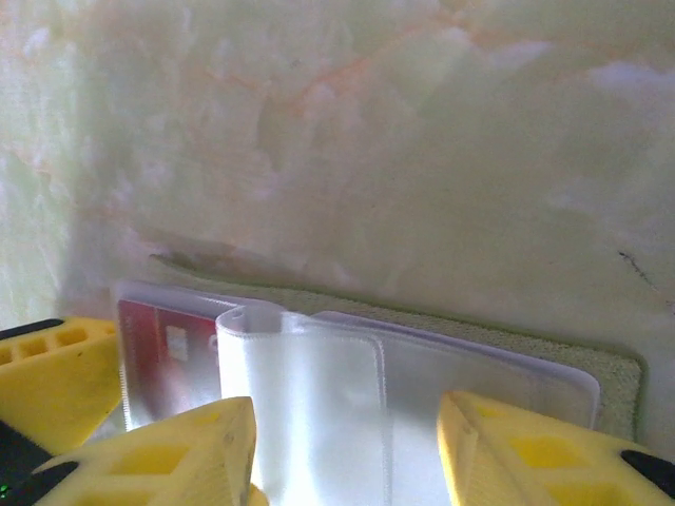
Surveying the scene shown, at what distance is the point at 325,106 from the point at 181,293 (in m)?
0.073

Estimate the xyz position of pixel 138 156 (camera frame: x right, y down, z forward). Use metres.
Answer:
(-0.077, -0.037, 0.156)

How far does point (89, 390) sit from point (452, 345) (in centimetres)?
14.3

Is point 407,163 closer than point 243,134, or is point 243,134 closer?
point 407,163

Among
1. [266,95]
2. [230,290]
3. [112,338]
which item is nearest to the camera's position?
[266,95]

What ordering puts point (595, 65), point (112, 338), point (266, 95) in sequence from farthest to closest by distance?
point (112, 338) → point (266, 95) → point (595, 65)

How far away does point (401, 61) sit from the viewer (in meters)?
0.092

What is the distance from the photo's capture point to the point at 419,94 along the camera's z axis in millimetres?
91

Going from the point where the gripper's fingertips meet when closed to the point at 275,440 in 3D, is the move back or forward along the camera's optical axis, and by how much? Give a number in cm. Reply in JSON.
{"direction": "forward", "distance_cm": 2.3}

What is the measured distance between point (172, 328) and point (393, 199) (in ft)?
0.272

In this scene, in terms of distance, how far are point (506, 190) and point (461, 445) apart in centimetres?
5.2

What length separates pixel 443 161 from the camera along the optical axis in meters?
0.090

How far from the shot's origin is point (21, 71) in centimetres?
20.1

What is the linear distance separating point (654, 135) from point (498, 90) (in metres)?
0.028

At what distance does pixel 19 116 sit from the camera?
212 millimetres

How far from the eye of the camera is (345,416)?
10.8cm

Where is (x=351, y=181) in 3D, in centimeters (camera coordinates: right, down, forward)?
(0.3, -1.8, 10.5)

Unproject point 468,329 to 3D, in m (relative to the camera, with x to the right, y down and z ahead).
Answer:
(0.029, 0.017, 0.093)

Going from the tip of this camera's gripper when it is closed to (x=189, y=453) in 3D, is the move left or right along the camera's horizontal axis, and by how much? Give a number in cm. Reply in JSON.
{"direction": "left", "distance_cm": 2.7}

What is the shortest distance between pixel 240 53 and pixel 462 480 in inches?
4.80

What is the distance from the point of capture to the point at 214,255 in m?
0.140

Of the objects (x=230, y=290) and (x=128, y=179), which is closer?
(x=230, y=290)

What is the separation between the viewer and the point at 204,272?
146 millimetres

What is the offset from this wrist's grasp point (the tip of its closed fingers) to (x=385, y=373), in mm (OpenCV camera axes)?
(9, -7, 9)

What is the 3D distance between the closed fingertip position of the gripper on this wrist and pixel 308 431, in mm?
27

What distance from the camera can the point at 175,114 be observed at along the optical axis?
140mm

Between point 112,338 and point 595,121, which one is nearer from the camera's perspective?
point 595,121
